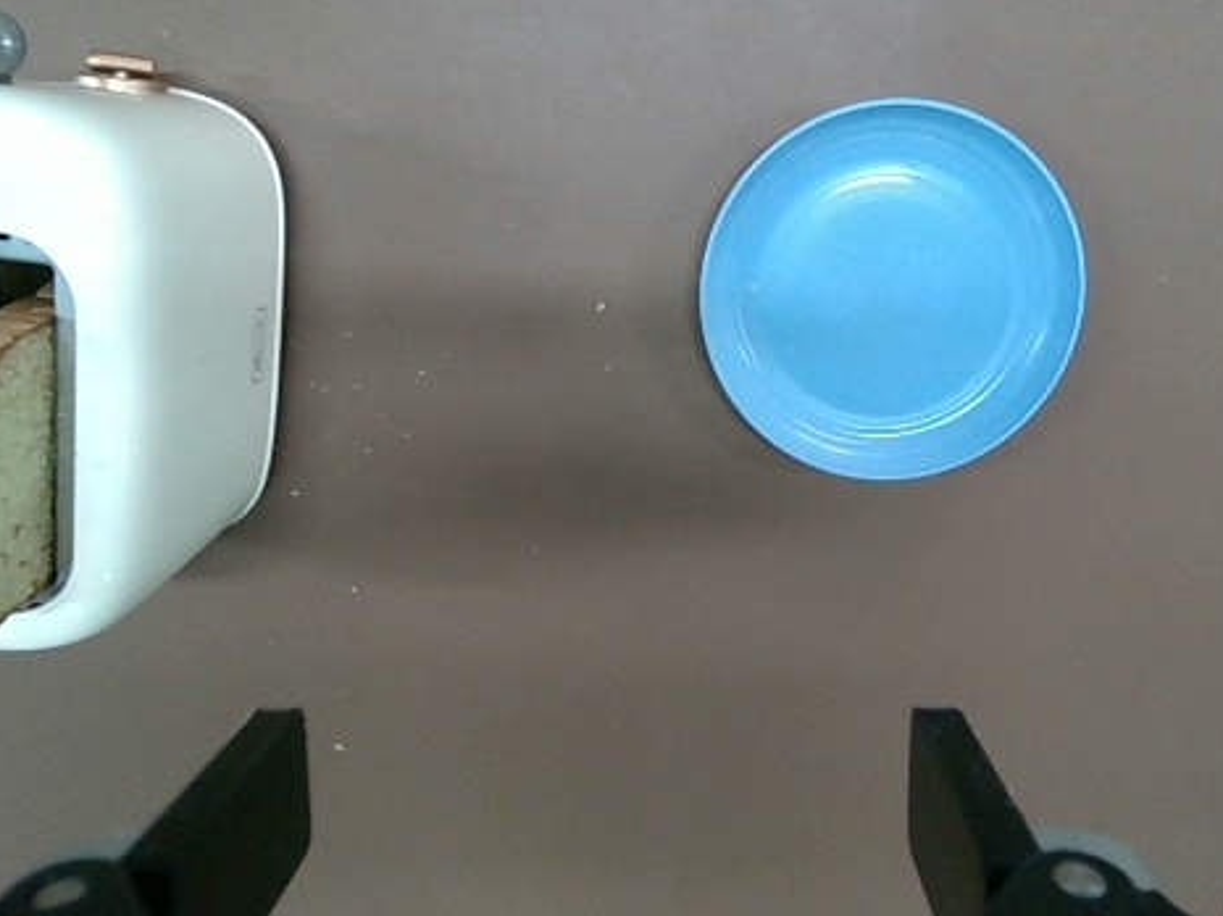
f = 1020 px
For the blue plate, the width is 19.9 cm.
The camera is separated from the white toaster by 39.0 cm.
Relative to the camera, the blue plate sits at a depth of 54.0 cm.
